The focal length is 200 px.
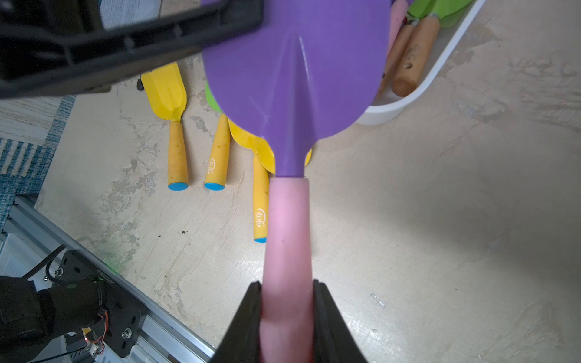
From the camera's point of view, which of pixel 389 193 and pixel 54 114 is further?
pixel 54 114

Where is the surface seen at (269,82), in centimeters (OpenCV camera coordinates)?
(-0.7, -3.8, 8.5)

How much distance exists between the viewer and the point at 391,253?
22.4cm

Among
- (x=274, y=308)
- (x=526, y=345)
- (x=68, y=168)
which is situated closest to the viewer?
(x=274, y=308)

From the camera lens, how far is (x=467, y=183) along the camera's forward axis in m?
0.21

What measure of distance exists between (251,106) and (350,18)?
0.05 metres

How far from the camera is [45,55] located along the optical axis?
0.07 metres

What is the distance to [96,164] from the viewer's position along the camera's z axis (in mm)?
379

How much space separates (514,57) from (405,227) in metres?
0.20

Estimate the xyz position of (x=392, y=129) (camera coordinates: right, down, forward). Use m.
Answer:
(0.125, -0.056, 0.241)

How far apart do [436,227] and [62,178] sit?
63.1cm

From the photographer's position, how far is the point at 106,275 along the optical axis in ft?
1.10

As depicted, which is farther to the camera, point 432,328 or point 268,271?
point 432,328

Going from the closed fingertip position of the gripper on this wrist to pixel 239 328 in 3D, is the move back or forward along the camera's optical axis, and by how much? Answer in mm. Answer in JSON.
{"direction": "back", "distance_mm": 27}

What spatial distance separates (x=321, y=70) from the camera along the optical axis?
85 mm

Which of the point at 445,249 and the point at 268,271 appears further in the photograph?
the point at 445,249

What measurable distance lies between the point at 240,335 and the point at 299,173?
0.182 ft

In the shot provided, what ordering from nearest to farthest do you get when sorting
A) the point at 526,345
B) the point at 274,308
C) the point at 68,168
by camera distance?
the point at 274,308, the point at 526,345, the point at 68,168

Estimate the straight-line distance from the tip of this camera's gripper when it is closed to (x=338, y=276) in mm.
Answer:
162

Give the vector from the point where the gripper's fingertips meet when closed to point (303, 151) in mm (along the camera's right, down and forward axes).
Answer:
(6, -62, -11)

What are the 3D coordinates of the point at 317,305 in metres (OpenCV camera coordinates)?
(0.012, 0.046, 0.080)

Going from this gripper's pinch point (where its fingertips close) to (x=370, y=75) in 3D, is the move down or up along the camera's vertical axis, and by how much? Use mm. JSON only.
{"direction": "up", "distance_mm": 91}

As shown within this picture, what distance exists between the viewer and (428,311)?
0.21 meters

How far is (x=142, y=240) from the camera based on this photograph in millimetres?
325

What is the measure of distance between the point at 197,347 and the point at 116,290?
158mm

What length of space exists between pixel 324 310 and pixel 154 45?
0.11m

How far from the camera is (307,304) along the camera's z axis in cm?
7.6
